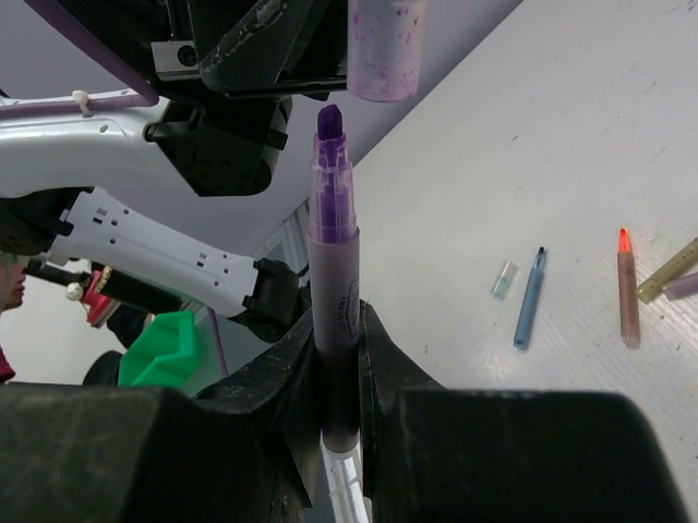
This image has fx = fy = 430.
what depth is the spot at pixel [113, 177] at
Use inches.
11.6 in

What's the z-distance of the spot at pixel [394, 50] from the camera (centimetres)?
6.8 cm

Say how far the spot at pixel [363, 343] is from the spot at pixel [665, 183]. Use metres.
0.401 m

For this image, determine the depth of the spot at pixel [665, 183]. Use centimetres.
38.2 cm

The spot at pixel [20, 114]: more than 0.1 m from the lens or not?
Yes

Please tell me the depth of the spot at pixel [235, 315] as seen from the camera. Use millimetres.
490 mm

